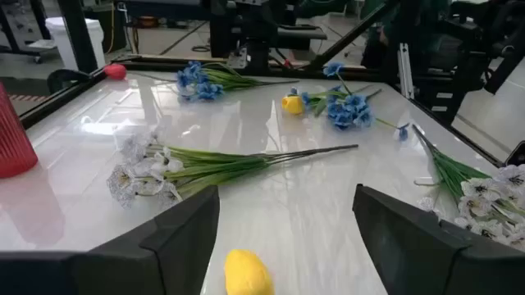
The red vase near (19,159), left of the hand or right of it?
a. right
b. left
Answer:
b
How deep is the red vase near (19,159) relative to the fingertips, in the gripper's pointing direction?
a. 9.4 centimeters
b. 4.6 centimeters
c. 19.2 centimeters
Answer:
c
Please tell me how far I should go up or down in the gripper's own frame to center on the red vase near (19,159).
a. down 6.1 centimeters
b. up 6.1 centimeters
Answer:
a
